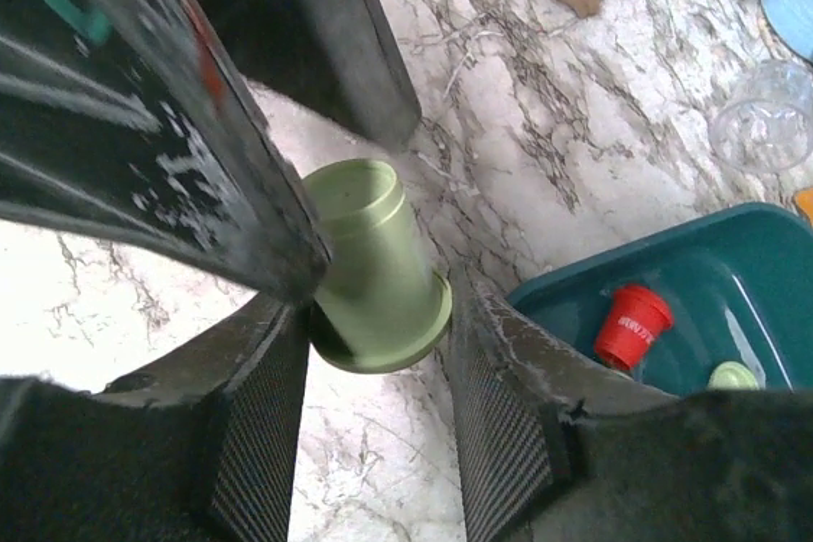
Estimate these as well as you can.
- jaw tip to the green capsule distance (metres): 0.035
